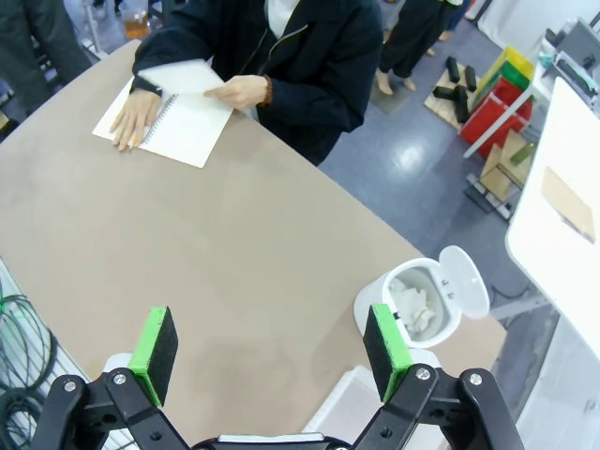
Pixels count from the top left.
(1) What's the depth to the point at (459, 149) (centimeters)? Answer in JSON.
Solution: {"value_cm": 199.8}
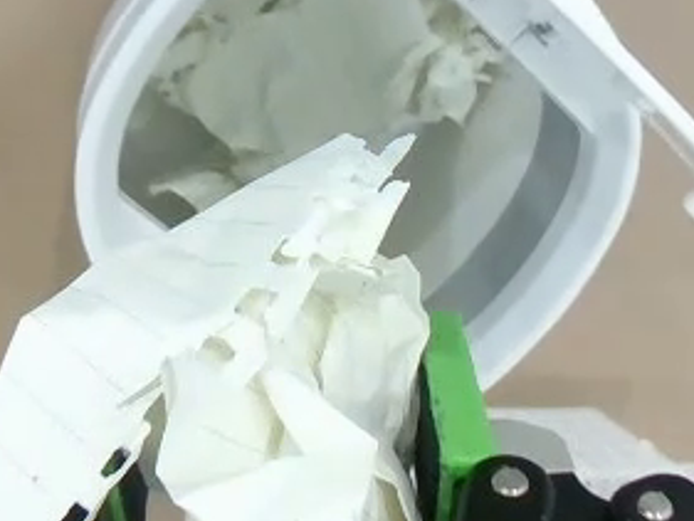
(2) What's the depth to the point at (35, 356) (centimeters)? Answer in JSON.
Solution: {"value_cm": 10.5}
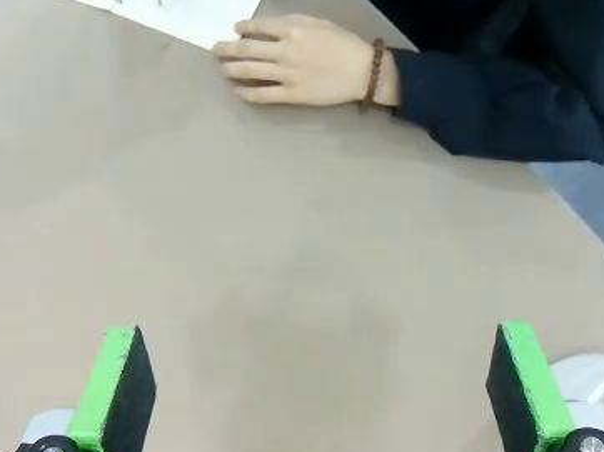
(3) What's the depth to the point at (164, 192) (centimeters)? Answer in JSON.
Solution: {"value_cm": 55.7}
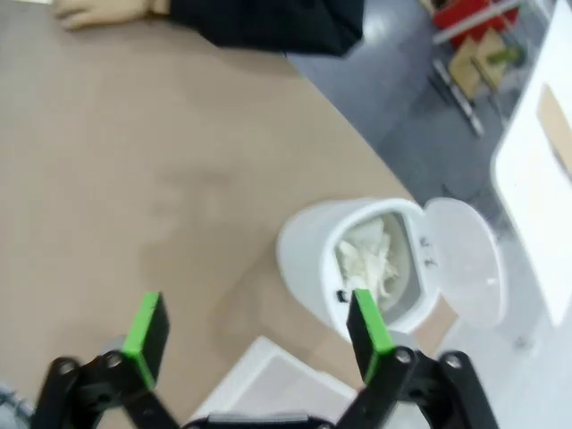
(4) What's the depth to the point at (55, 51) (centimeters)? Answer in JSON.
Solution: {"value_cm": 28.4}
